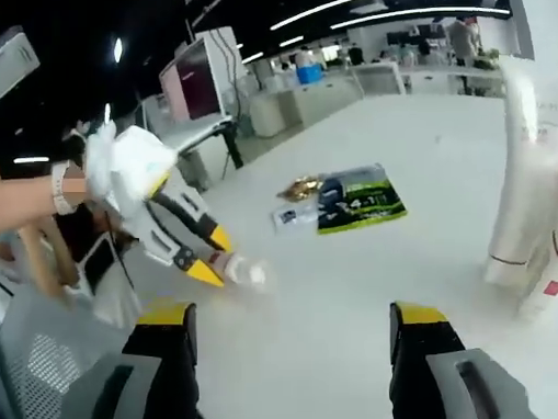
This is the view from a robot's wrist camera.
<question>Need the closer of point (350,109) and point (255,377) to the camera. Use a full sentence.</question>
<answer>For point (350,109) versus point (255,377), closer to the camera is point (255,377).</answer>
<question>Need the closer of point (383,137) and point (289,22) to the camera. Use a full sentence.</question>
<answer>For point (383,137) versus point (289,22), closer to the camera is point (383,137).</answer>
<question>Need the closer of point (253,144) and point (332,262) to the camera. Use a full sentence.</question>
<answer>For point (253,144) versus point (332,262), closer to the camera is point (332,262).</answer>
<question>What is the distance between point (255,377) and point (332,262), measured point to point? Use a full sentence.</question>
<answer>A straight line from point (255,377) to point (332,262) would be 5.7 inches long.</answer>
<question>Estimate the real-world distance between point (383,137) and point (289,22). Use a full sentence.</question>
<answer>The 3D distance between point (383,137) and point (289,22) comes to 197.4 inches.</answer>
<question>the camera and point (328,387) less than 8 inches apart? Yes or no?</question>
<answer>yes</answer>
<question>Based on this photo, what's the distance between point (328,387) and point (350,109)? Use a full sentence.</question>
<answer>The actual distance between point (328,387) and point (350,109) is close to 36.3 inches.</answer>
